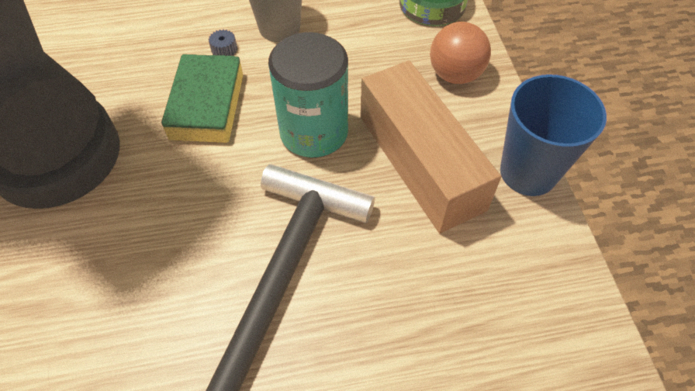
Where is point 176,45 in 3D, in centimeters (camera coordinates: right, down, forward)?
(-20.6, -18.1, 68.7)

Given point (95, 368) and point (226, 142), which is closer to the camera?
point (95, 368)

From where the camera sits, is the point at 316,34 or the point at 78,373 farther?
the point at 316,34

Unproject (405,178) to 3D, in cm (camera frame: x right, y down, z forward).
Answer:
(5.8, -1.7, 57.3)

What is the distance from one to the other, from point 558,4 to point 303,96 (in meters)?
1.456

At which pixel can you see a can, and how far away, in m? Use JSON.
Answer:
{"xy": [310, 93], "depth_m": 0.510}

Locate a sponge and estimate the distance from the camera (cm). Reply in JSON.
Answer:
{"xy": [203, 98], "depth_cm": 60.3}

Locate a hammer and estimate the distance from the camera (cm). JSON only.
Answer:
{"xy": [284, 263], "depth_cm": 50.5}

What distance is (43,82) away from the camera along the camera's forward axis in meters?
0.472

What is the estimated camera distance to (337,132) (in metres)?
0.573

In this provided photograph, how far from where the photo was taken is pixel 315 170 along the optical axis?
0.589m

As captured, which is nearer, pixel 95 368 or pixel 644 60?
pixel 95 368

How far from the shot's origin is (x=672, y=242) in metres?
1.280

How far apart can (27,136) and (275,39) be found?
0.304m

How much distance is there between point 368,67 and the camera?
0.667 meters

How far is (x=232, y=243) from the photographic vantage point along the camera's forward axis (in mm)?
544

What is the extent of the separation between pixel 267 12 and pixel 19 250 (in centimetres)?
35.7

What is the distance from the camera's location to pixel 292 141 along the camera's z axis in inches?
22.74

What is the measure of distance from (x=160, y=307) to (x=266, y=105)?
9.84 inches

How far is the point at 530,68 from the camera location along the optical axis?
156.7 cm

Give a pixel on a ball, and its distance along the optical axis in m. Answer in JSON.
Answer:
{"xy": [460, 53], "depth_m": 0.600}
